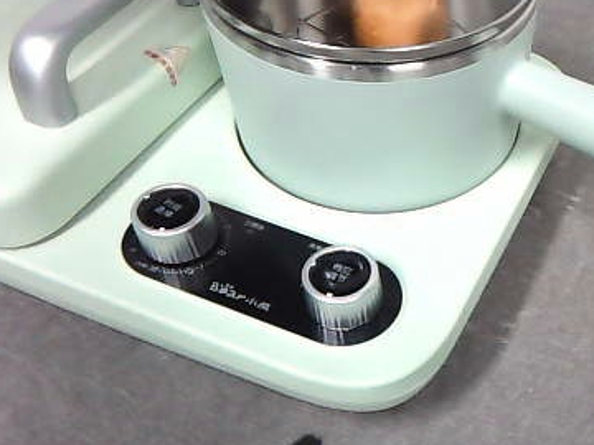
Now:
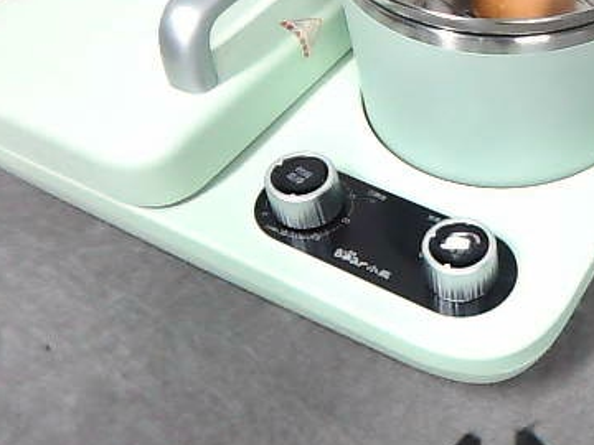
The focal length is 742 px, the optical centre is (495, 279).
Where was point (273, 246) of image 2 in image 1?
[143, 283]
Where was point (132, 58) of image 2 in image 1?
out of view
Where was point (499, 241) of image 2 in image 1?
[381, 267]
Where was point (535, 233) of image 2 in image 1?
[419, 257]
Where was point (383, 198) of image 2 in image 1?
[261, 228]
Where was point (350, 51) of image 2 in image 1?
[220, 80]
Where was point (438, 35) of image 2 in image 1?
[309, 64]
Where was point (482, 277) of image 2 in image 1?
[366, 304]
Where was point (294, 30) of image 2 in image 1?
[159, 59]
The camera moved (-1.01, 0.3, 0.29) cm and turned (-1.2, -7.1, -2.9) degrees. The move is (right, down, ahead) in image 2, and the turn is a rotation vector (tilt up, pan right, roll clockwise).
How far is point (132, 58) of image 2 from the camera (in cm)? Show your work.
Same point in image 1: out of view, so can't triangulate
Estimated depth ≈ 37.3 cm
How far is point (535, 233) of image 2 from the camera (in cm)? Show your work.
Same point in image 1: (419, 257)
Lens distortion: small
With the camera's turn undone = (419, 257) rotated by (1.2, 7.1, 2.9) degrees = (513, 240)
Shift in x = 513 − 535 = -22 px
Pixels from centre = 513 − 495 = 18 px
Depth = (focal length × move right − pixels from centre × move ahead) / shift = (742 × (-1.01) − 18 × 0.29) / (-22) = (-749.42 − 5.22) / (-22) = -754.64 / (-22) = 34.3 cm
